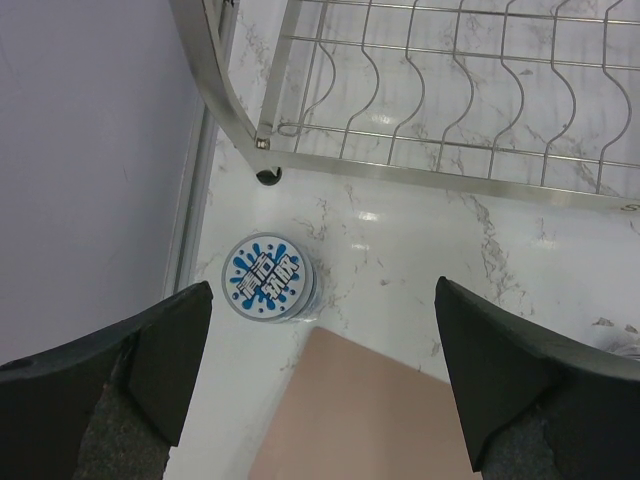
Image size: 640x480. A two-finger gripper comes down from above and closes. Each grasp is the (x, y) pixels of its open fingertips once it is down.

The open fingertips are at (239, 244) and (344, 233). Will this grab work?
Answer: No

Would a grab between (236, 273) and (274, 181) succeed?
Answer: No

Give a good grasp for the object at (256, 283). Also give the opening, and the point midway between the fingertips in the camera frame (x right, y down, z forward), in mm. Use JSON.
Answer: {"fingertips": [[250, 331], [298, 231]], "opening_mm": 85, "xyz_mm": [-40, 30, 303]}

